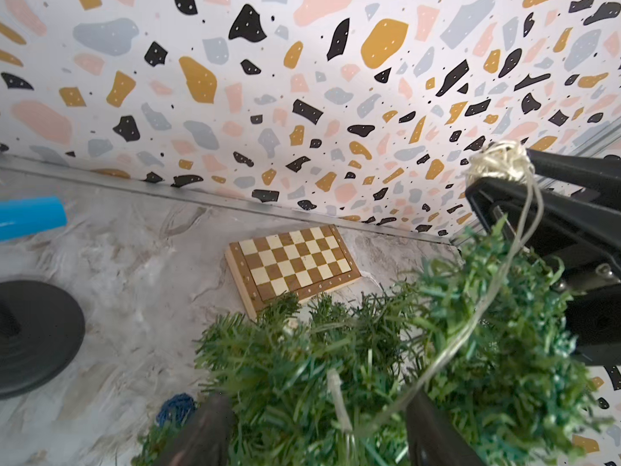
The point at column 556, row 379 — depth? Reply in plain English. Somewhere near 3.4 inches.
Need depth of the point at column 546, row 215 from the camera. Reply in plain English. Its depth is about 5.0 inches.
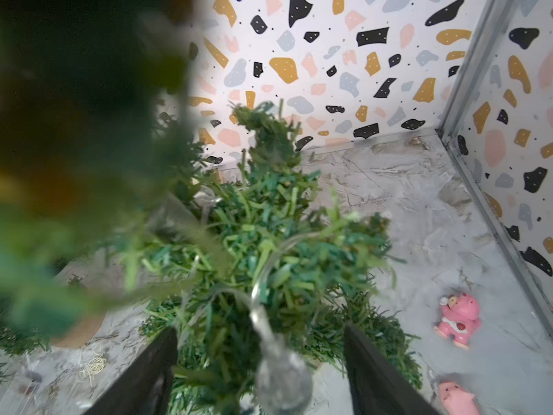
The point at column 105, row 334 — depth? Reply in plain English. Somewhere near 17.1 inches.
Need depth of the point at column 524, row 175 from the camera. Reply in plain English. Its depth is about 15.8 inches.
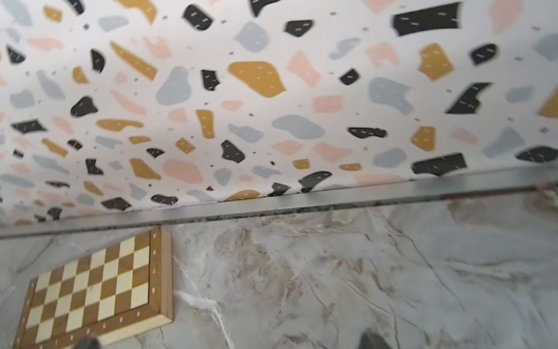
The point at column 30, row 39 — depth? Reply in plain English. Somewhere near 13.8 inches.
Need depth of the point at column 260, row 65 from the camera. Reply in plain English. Its depth is about 14.5 inches.
